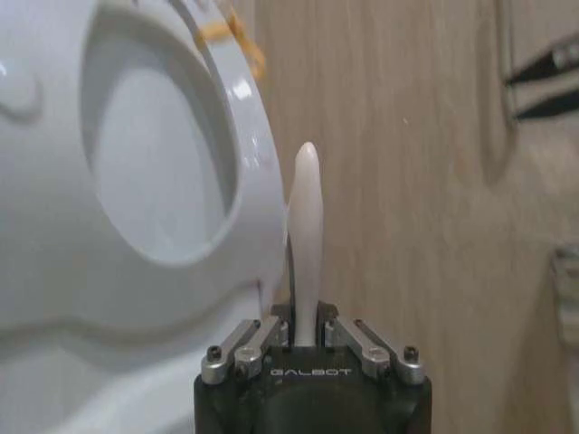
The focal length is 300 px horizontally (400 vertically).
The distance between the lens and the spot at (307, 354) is 139 mm.
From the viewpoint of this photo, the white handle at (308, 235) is 177 mm away.
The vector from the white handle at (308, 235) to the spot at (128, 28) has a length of 412 mm.
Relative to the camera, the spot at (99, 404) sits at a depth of 326 mm.
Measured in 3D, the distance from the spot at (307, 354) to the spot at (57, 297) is 279 mm.
